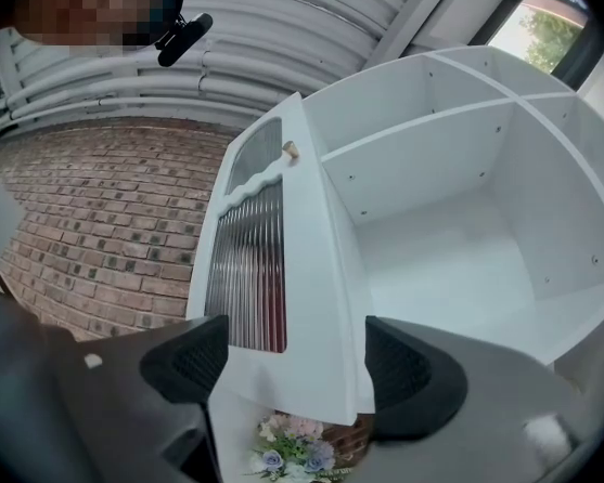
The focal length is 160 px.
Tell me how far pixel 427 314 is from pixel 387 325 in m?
0.346

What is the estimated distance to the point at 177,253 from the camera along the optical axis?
1.672ft

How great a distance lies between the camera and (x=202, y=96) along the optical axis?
739 millimetres

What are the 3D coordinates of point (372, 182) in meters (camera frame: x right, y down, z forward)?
(0.136, -0.112, 0.290)

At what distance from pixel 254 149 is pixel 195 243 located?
1.356 feet

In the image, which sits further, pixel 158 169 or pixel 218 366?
pixel 158 169

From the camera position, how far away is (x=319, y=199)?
0.191m

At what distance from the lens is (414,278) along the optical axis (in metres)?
0.336

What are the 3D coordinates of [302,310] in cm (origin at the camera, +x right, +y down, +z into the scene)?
(0.0, 6.7, 15.4)

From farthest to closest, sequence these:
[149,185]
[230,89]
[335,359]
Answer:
1. [230,89]
2. [149,185]
3. [335,359]

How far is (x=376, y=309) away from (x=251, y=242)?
324 mm

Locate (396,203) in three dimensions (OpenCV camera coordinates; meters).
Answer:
(0.224, -0.089, 0.353)

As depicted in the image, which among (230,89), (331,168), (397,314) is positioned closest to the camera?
(331,168)

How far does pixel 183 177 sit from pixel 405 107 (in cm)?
95.7

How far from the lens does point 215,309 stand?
238 millimetres

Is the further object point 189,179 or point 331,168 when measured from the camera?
point 189,179

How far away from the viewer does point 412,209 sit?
14.84 inches

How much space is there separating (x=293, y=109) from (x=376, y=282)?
481 mm

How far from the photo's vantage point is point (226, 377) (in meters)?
0.166

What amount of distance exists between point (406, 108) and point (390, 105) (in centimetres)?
5.8

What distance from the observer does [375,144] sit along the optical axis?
21.6 cm

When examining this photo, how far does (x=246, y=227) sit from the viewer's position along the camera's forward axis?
0.271m

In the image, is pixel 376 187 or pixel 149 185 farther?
pixel 149 185
